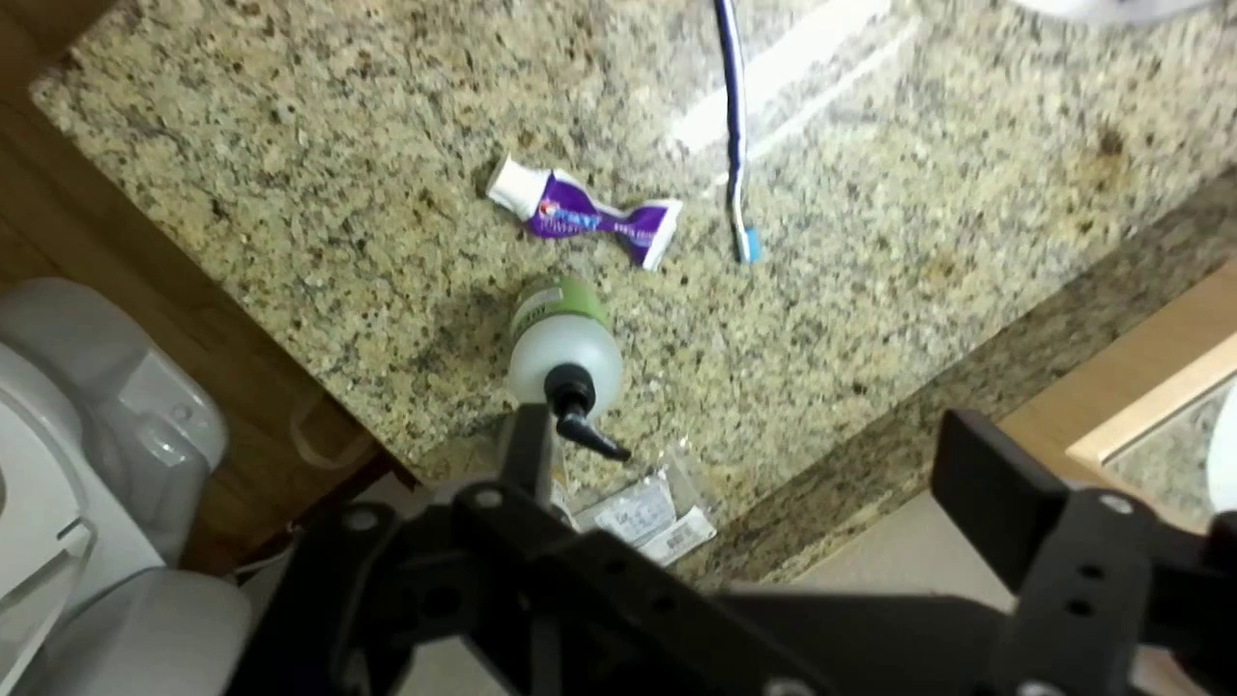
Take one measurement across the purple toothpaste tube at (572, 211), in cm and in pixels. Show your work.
Actual span ≈ 12.7 cm
Endpoints: (487, 189), (671, 237)
Span in the image = √((671 - 487)² + (237 - 189)²) = 190 px
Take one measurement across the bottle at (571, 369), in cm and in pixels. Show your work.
Actual span ≈ 6.5 cm
Endpoints: (508, 375), (621, 365)
Span in the image = √((621 - 508)² + (375 - 365)²) = 113 px
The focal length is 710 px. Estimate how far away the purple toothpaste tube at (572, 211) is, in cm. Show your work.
Distance = focal length × actual span / span in the image = 710 × 12.7 / 190 = 47.5 cm
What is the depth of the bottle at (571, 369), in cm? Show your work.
Distance = focal length × actual span / span in the image = 710 × 6.5 / 113 = 40.8 cm
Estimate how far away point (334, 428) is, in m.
1.061
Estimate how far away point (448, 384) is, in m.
0.526
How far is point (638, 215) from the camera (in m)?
0.472
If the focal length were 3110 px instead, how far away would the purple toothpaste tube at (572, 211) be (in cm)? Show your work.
Distance = focal length × actual span / span in the image = 3110 × 12.7 / 190 = 207.9 cm
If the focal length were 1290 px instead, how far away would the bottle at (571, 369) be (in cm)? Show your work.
Distance = focal length × actual span / span in the image = 1290 × 6.5 / 113 = 74.2 cm
